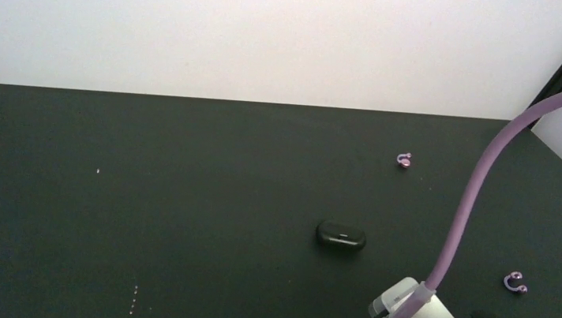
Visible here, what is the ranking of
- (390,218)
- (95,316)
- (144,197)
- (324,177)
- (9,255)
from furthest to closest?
(324,177) > (390,218) > (144,197) > (9,255) > (95,316)

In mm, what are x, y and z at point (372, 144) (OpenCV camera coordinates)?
(172, -27, 635)

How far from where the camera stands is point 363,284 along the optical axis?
0.417 meters

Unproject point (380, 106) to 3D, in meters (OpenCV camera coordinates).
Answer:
(0.216, -0.115, 0.737)

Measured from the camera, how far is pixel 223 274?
1.295ft

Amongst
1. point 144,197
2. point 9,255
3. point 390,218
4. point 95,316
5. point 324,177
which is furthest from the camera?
point 324,177

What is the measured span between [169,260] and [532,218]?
583 mm

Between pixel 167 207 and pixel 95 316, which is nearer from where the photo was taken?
pixel 95 316

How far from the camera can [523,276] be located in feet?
1.540

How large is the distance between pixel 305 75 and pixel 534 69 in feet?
1.742

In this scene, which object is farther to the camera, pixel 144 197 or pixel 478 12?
pixel 478 12

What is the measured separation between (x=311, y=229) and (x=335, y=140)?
212 millimetres

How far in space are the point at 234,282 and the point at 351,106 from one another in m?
0.467

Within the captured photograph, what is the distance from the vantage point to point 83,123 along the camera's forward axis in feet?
1.761

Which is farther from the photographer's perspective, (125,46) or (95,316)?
(125,46)

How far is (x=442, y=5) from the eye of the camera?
60.5cm

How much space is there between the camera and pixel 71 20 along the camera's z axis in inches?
20.85

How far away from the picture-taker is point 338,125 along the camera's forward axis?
26.04 inches

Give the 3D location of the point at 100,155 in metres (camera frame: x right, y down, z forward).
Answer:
(-0.255, -0.004, 0.494)

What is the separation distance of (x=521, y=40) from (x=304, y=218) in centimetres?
60.7

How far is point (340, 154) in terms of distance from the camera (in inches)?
23.45

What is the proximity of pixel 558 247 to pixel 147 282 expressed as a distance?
1.991 ft

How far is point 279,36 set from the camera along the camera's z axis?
59.7 cm
